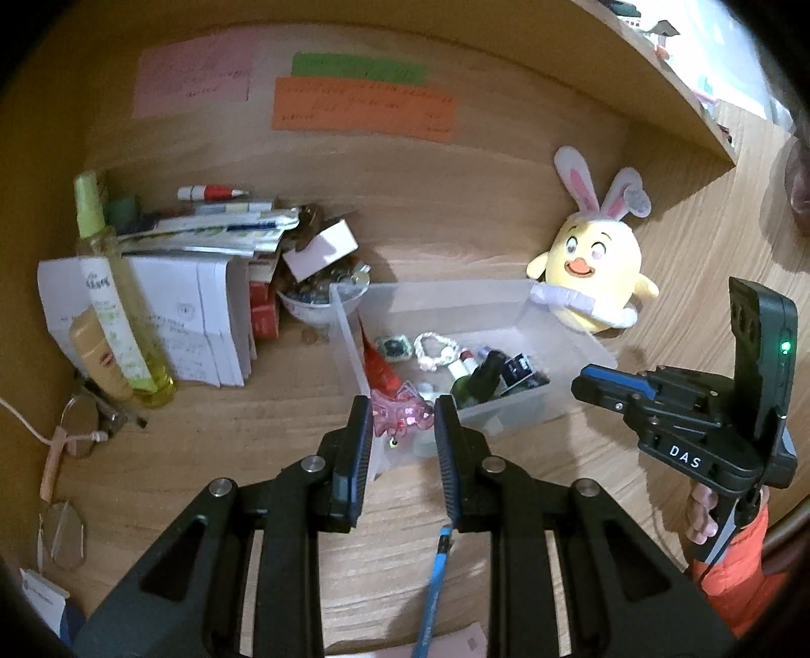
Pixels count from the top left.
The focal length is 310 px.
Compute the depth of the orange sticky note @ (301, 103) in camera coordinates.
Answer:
About 0.257 m.
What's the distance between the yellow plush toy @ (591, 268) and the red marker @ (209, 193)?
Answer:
approx 0.485 m
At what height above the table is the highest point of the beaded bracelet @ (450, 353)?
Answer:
It reaches 0.024 m.
